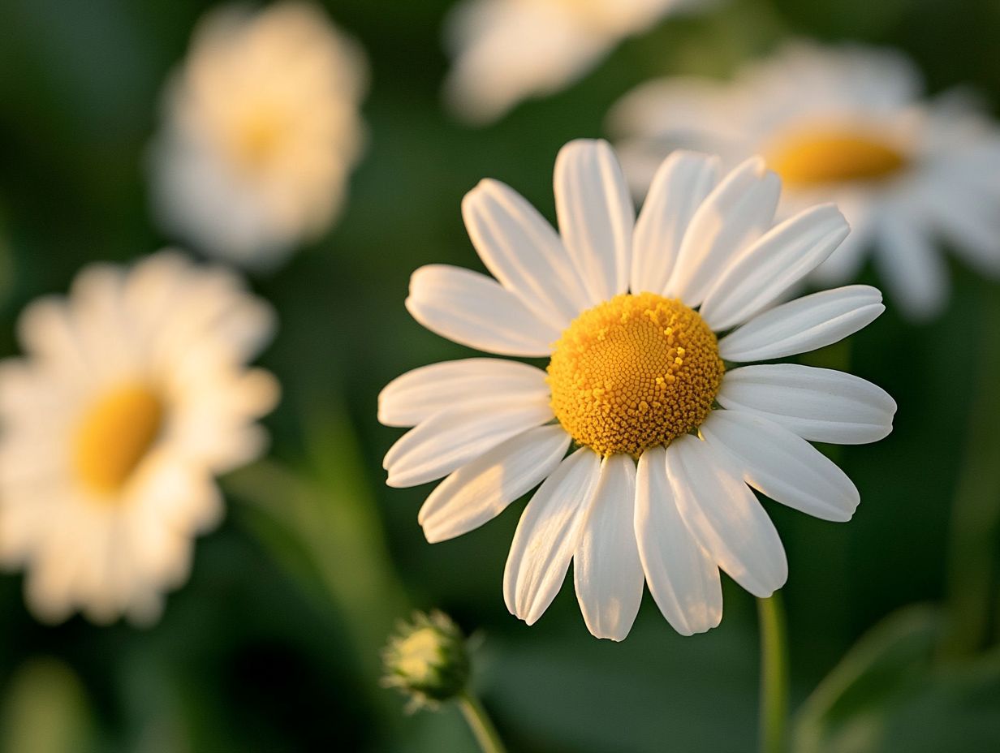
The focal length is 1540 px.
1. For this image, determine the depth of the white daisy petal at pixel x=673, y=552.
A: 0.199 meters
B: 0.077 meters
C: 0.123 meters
C: 0.123 meters
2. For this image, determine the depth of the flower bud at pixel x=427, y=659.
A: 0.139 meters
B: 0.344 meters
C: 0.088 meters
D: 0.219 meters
A: 0.139 meters
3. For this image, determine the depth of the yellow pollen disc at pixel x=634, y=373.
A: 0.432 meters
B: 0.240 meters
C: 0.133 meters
C: 0.133 meters
